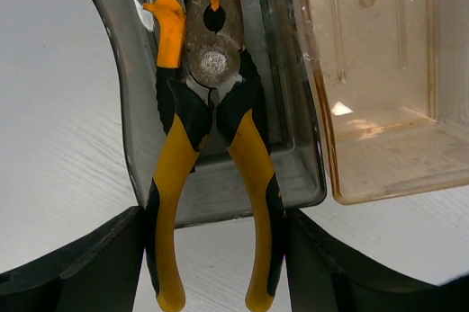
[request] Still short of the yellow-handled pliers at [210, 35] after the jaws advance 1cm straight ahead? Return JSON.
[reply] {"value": true}
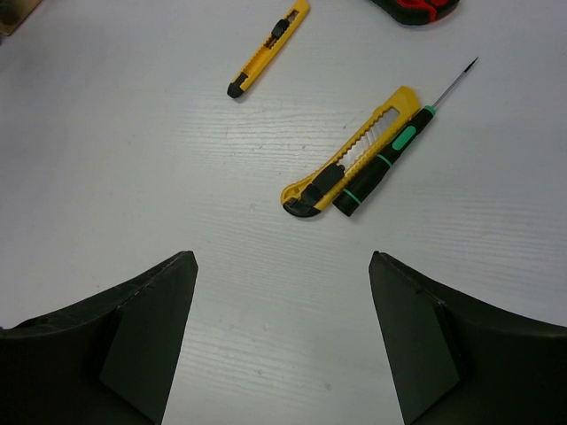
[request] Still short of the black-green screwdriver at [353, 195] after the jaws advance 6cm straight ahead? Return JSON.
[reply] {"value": true}
